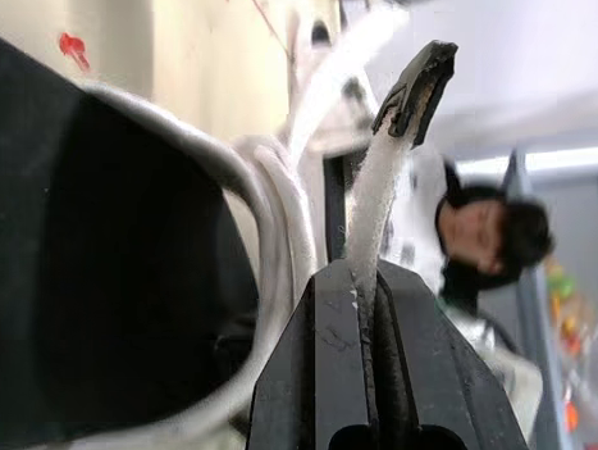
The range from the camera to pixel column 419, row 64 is 3.0 inches.
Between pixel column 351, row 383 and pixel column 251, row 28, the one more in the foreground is pixel column 351, row 383.
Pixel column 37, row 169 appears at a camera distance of 4.9 inches.
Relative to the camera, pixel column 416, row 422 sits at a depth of 2.3 inches.
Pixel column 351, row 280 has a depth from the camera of 3.2 inches.
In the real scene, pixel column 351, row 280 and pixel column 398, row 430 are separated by 1.0 inches, point to point.
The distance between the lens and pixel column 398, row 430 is 2.4 inches.
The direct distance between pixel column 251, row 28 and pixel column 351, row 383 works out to 13.4 inches.
